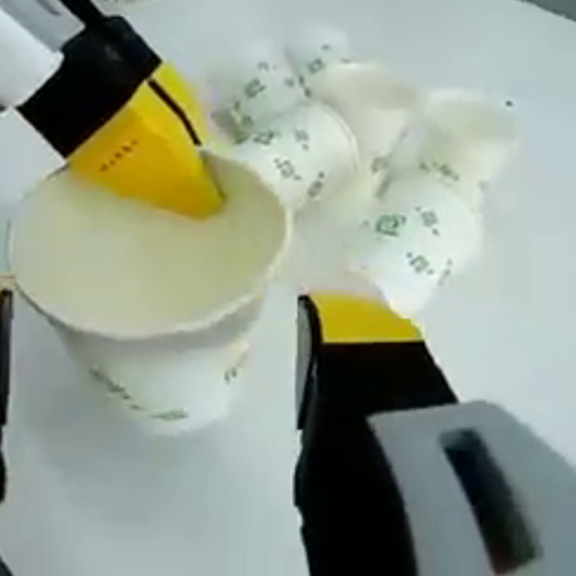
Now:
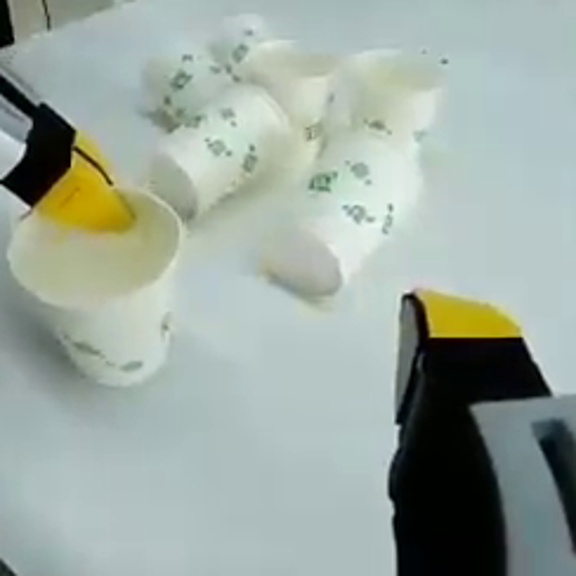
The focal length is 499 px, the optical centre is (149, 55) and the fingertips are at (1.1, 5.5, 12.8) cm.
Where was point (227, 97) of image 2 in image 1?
[300, 116]
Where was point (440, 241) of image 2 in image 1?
[485, 299]
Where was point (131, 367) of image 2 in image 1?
[171, 415]
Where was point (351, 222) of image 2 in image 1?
[412, 273]
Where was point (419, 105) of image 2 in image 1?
[487, 154]
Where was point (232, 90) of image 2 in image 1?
[305, 108]
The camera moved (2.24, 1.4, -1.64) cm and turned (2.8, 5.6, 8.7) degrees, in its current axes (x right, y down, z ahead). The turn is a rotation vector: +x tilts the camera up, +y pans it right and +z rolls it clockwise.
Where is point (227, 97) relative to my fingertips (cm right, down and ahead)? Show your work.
Same point in image 1: (300, 116)
Lens distortion: too large to triangulate
Estimated depth ≈ 34.1 cm
Right of the camera = (x - centre x) × depth / focal length = (227 - 149) × 34.1 / 499 = 5.3 cm
Down from the camera = (y - centre y) × depth / focal length = (97 - 55) × 34.1 / 499 = 2.9 cm
Offset = (right, down, depth) - fingertips = (5.3, 2.9, 34.1) - (1.1, 5.5, 12.8) = (4.2, -2.6, 21.3) cm
Between the fingers? no
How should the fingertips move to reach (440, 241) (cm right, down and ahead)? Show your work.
Same point in image 1: (485, 299)
Lens distortion: too large to triangulate
Estimated depth ≈ 26.8 cm
Right of the camera ≈ 18.9 cm
Down from the camera ≈ 12.1 cm
Offset = (right, down, depth) - fingertips = (18.9, 12.1, 26.8) - (1.1, 5.5, 12.8) = (17.8, 6.6, 14.0) cm
Between the fingers? no
